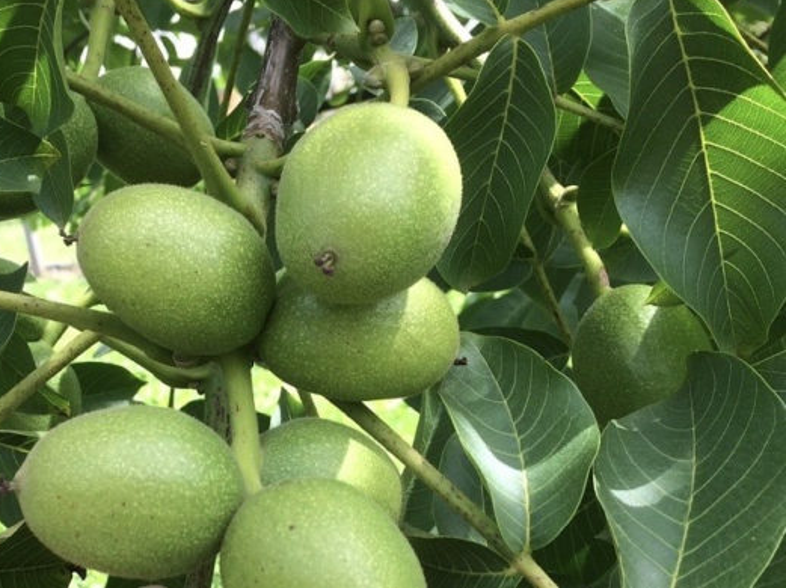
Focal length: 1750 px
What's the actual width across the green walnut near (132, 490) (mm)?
37 mm
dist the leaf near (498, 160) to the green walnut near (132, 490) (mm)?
132 mm
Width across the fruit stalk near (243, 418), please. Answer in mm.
7 mm
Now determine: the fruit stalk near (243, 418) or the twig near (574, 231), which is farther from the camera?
the twig
